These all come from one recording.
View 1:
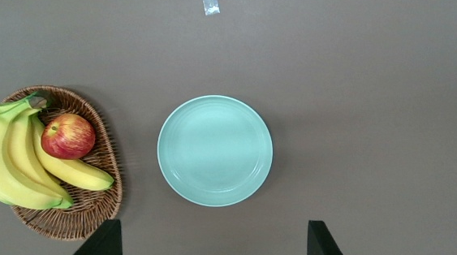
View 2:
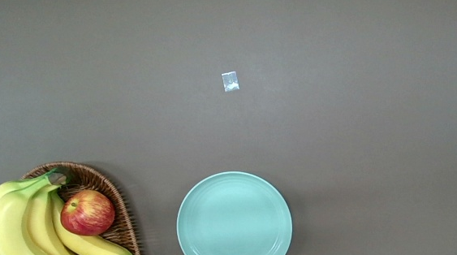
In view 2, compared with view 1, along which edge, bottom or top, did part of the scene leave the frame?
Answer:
Bottom.
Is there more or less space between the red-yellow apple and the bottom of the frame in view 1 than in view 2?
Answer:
More.
